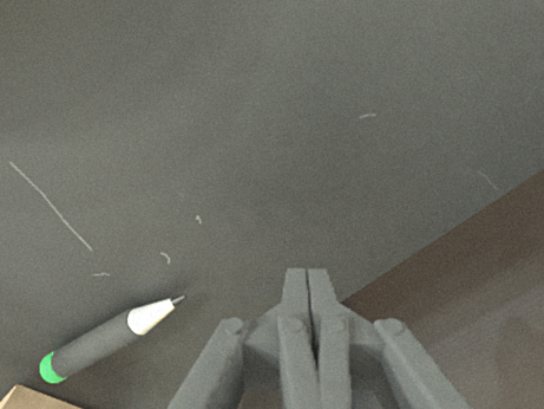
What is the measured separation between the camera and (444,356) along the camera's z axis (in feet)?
1.440

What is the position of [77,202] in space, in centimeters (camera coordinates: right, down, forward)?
(-8.3, 0.0, 15.8)

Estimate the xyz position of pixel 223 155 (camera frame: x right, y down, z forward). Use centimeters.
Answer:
(-1.9, -2.0, 14.9)

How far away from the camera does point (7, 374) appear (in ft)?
0.698

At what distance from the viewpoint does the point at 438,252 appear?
55.0 cm

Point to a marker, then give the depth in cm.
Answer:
(105, 339), 18.0 cm

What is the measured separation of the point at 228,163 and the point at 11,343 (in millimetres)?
162

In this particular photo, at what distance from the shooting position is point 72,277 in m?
0.178

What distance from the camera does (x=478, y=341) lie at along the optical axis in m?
0.421

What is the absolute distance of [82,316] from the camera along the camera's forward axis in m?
0.191

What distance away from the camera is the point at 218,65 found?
0.132 metres

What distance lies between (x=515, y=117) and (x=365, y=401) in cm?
44.9

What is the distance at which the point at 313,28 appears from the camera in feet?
0.414
